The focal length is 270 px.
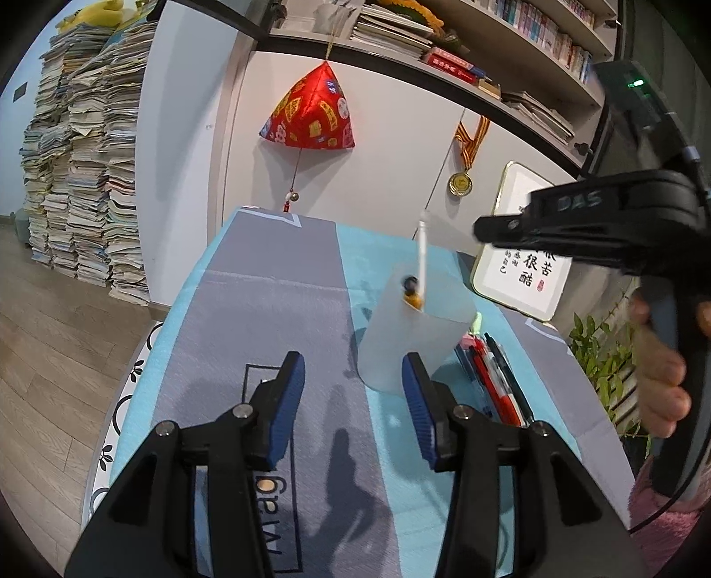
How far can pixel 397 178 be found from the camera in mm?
628

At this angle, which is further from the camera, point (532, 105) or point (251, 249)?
point (532, 105)

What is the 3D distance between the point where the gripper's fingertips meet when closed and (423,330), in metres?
0.064

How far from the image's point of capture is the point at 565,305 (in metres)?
0.771

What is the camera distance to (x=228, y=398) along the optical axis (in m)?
0.175

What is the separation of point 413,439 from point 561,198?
0.195 meters

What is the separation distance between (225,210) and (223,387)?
58.6 centimetres

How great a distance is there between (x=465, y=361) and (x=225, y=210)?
25.67 inches

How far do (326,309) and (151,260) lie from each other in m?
0.669

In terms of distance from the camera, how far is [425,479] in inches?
6.49

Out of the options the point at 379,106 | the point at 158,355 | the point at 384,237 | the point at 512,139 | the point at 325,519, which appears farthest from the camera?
the point at 512,139

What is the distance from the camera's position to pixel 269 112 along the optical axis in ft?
1.631

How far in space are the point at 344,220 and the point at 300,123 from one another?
32.0 centimetres

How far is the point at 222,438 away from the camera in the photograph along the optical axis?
0.062 m

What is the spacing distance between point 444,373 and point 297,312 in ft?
0.531

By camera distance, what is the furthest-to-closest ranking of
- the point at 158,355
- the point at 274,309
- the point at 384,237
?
the point at 384,237
the point at 274,309
the point at 158,355

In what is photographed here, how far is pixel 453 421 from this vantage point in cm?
7.3

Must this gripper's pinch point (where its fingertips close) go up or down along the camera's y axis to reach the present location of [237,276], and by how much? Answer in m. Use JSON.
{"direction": "up", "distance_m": 0.050}

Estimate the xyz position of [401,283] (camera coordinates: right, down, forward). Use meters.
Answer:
(0.029, -0.004, 0.181)

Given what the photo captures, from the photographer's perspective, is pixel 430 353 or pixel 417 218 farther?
pixel 417 218

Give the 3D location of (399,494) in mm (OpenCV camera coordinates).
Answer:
(30, 144, 151)

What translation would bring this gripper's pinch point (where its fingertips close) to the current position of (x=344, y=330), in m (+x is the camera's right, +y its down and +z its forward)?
(-0.012, 0.005, 0.141)

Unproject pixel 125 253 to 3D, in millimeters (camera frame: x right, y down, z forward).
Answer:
(-783, -124, 671)

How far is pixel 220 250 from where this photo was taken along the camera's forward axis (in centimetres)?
30.8

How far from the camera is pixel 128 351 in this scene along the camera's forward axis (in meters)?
0.626

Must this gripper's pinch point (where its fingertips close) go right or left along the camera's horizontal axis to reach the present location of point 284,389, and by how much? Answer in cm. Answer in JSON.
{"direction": "left", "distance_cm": 2.5}

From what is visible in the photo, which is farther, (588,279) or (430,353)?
(588,279)
